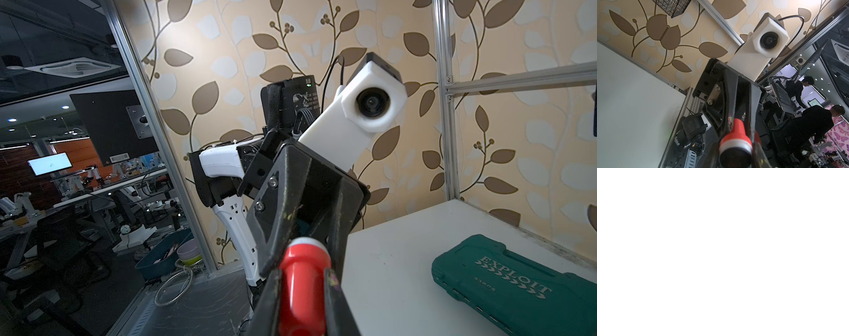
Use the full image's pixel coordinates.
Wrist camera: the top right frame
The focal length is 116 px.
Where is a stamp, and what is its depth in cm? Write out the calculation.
Location: (736, 131)
Opposite edges: (719, 143), (752, 146)
Apparent size = sqrt((752 - 719)^2 + (146 - 143)^2) = 33 px
True size: about 2.4 cm
Depth = focal length * true size / apparent size = 116 * 2.4 / 33 = 8.4 cm
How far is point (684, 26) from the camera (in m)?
0.549
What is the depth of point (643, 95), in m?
0.483
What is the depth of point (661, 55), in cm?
61.2
